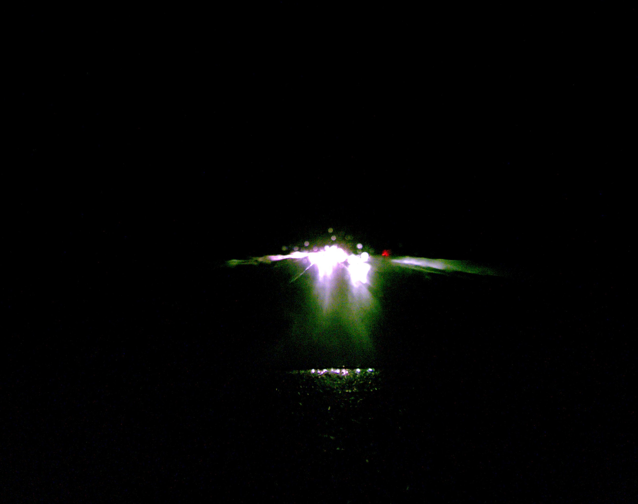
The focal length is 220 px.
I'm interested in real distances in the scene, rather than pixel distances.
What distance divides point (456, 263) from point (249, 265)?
22.0 m

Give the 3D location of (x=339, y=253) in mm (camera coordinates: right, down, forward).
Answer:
(6417, -184, 75481)

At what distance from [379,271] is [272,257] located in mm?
23844

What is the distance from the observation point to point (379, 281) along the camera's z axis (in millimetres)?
11729

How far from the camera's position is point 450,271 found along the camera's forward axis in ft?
42.3

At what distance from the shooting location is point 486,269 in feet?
32.6

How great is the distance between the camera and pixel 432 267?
15.0 m

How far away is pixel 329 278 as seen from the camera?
45.2 feet

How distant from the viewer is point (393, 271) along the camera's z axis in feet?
55.7

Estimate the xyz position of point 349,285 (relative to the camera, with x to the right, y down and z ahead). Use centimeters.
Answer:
(141, 148, 1086)

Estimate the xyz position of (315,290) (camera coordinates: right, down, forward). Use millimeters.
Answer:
(-187, 1553, 9738)

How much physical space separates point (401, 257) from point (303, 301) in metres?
16.3

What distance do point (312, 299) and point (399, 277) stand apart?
6963 millimetres

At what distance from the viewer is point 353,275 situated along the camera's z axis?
14.6 metres

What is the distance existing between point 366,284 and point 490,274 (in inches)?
208

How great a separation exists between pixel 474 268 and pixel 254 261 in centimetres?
2375

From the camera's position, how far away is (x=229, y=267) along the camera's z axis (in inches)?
834

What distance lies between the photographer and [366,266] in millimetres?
22478
